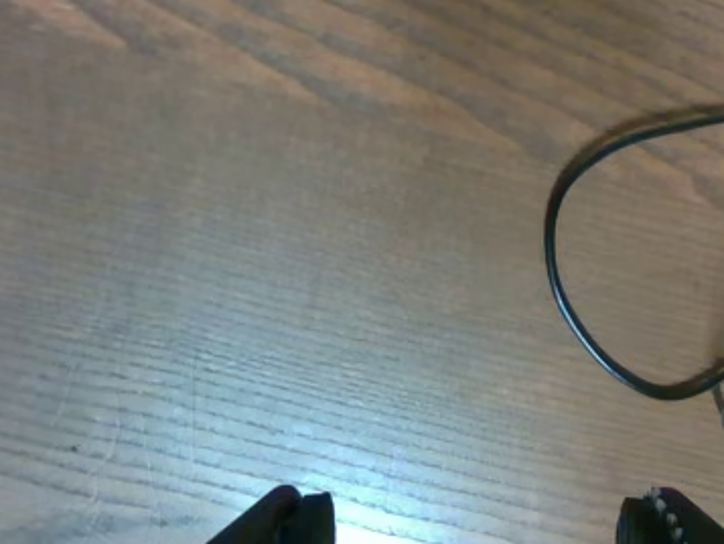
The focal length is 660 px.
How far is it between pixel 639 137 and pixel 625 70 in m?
0.029

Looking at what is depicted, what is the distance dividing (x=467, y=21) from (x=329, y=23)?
5.6 centimetres

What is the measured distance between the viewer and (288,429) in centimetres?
28.7

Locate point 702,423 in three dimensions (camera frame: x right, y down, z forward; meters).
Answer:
(0.160, 0.071, 0.287)

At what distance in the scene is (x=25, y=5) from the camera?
10.69 inches

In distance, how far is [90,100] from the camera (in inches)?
10.81

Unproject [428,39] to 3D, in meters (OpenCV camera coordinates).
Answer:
(0.028, -0.095, 0.271)

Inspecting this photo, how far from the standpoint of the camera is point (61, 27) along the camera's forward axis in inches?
10.71

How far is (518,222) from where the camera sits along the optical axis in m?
0.278

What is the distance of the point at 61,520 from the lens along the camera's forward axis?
0.956 feet

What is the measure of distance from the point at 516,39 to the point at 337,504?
0.213 meters

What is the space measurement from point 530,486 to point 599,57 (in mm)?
192

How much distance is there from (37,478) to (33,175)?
0.397 ft

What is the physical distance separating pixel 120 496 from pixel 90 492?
0.012m

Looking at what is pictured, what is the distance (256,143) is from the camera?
276 mm

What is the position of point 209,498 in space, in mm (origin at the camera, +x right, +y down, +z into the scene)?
(-63, 96, 290)

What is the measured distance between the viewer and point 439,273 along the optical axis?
0.281m

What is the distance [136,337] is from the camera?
284 mm
